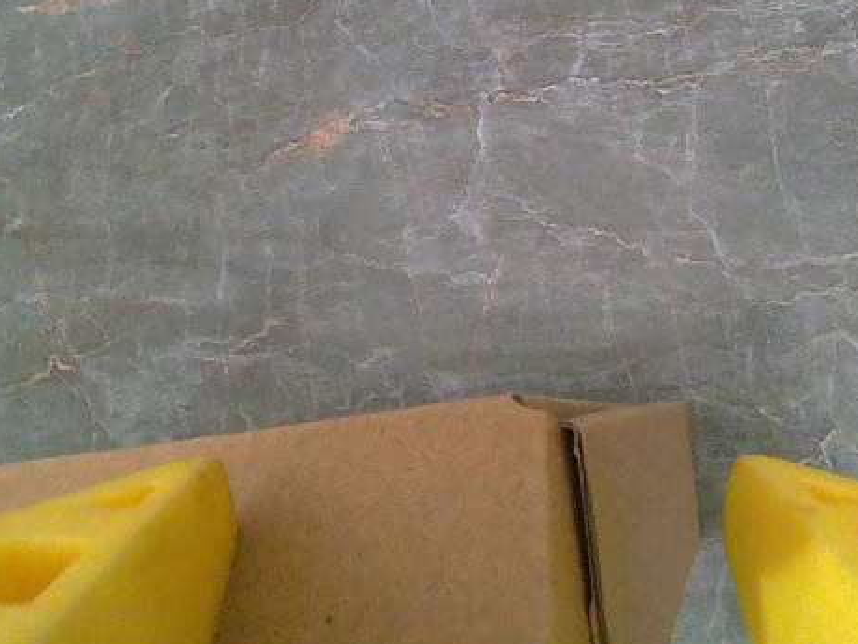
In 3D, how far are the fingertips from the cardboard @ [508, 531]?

0.8 centimetres

